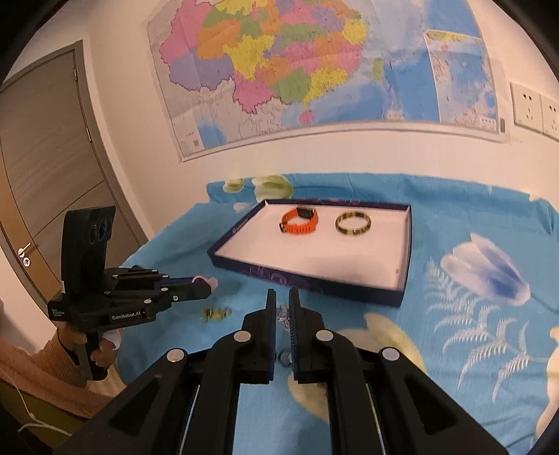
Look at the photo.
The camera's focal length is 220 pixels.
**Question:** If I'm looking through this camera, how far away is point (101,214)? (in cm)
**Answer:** Roughly 15.0 centimetres.

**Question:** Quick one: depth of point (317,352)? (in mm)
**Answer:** Around 74 millimetres.

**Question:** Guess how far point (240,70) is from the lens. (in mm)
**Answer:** It's about 387 millimetres away.

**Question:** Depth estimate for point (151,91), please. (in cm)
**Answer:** 54.4 centimetres from the camera.

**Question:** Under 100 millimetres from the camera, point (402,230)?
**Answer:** No

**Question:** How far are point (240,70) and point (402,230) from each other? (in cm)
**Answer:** 49.8 centimetres

